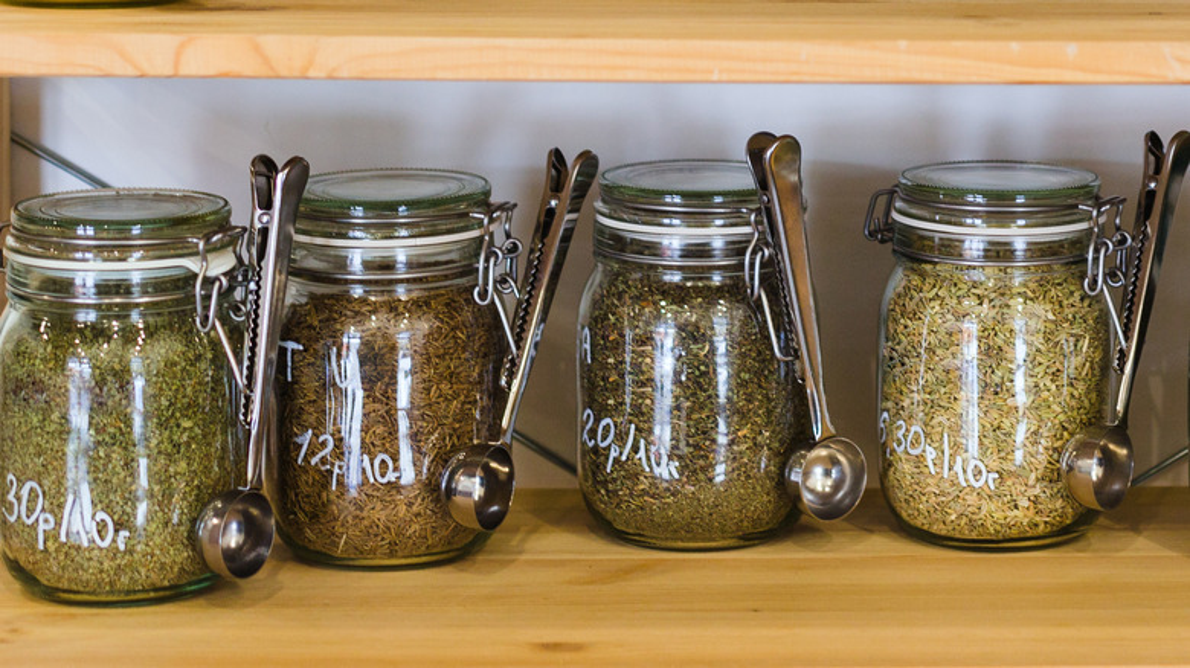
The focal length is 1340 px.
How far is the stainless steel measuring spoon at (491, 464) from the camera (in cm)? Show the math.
Opposite edges: (561, 152), (465, 527)
True size across the line of sight ≈ 23.5 cm
Apparent size = √((561 - 465)² + (527 - 152)²) = 387 px
Depth = focal length · true size / apparent size = 1340 · 23.5 / 387 = 81.4 cm
